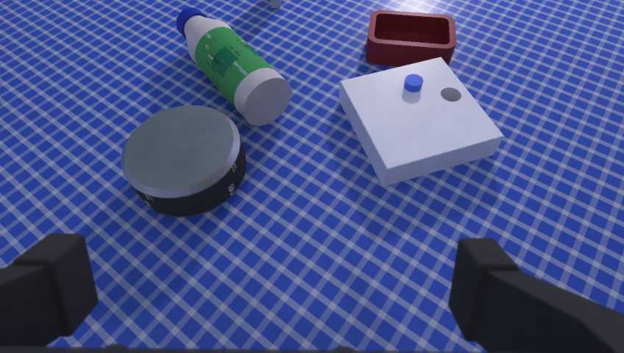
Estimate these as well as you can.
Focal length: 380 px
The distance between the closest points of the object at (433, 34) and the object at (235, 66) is 95 mm.
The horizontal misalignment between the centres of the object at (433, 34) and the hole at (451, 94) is 90 mm.
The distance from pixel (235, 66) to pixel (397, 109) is 134 mm.
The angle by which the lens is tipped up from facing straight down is 34 deg.
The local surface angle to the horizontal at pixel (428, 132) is 0 deg.
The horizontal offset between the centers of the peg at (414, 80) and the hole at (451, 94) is 31 mm.
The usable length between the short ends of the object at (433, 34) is 69 mm.
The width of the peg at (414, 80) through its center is 15 mm.
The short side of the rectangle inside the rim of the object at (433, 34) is 41 mm.
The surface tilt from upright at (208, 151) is 90 deg.
